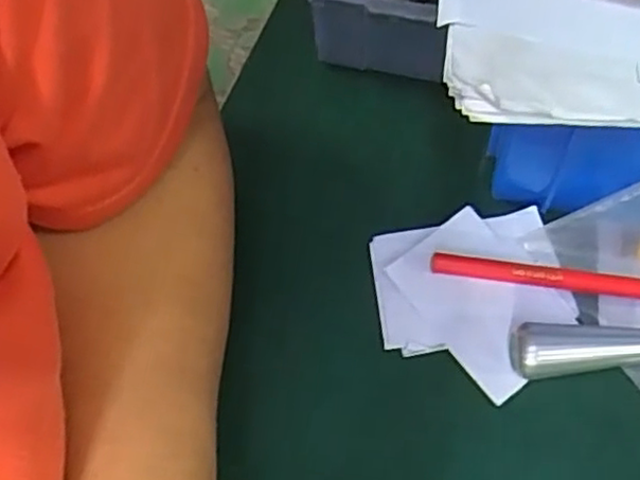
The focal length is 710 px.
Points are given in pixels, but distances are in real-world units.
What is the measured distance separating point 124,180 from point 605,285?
199 mm

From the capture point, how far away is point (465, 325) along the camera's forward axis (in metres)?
0.30

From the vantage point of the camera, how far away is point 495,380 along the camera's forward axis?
28.9 centimetres

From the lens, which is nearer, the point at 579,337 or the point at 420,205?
the point at 579,337

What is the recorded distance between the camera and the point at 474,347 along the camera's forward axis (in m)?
0.30

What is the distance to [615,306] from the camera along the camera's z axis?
0.990 ft

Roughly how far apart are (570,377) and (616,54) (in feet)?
0.42

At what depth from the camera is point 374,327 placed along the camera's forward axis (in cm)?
30.4

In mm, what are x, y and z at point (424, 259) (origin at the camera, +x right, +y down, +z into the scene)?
(46, 8, 310)

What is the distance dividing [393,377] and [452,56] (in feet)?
0.43

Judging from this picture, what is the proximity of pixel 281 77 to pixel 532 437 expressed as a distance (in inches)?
8.15

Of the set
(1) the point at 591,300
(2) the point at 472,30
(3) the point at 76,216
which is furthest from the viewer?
(1) the point at 591,300

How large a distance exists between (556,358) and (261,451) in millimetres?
121

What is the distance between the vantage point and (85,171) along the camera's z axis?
21.0 centimetres

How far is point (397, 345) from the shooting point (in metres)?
0.30

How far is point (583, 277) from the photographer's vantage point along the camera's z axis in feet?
0.98

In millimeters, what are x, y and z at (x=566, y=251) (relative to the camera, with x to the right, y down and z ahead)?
(107, 5, 302)

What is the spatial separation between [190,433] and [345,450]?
0.249 ft

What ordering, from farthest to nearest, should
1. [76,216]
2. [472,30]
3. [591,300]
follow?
[591,300] → [472,30] → [76,216]

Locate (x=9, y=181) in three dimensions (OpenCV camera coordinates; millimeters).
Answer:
(-72, -14, 169)

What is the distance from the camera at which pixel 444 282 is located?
306 mm

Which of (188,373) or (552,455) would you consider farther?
(552,455)
